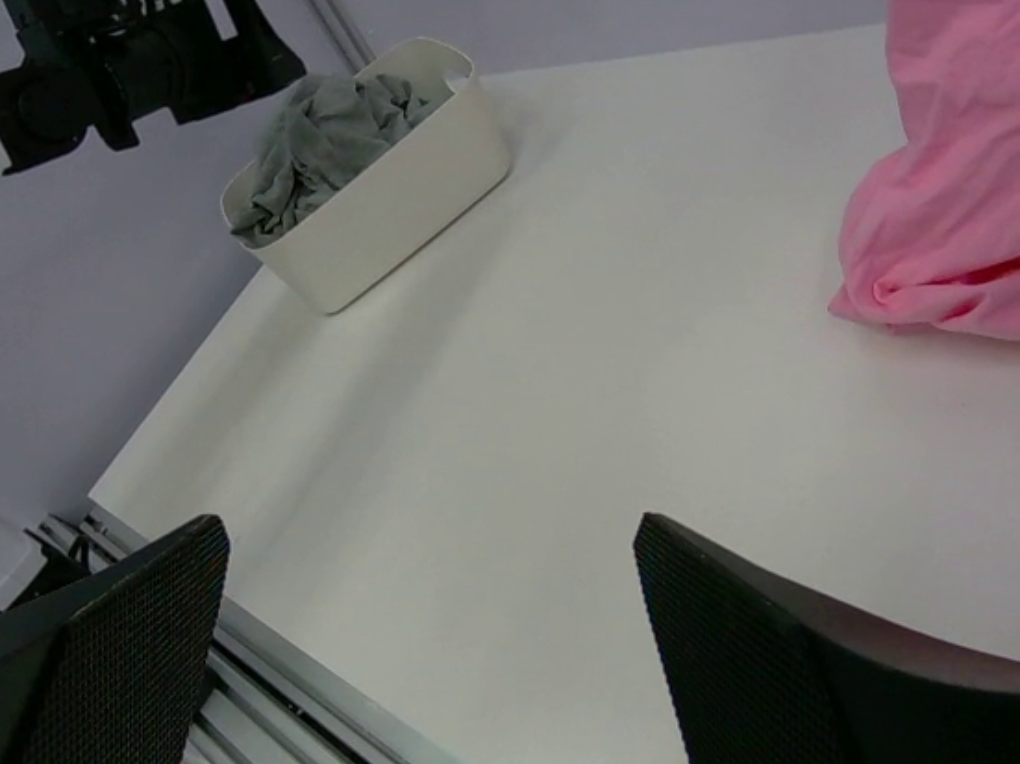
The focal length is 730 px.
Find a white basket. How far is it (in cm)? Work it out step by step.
Location: (430, 178)
Edge pixels: (265, 264), (480, 85)
Span in pixels = sqrt((480 - 265)**2 + (264 - 85)**2) = 280 px
Physical span ~ 27.1 cm
Depth = focal length * physical span / span in pixels = 730 * 27.1 / 280 = 70.7 cm
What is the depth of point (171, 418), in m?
0.845
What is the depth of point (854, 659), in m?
0.074
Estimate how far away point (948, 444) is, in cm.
41.1
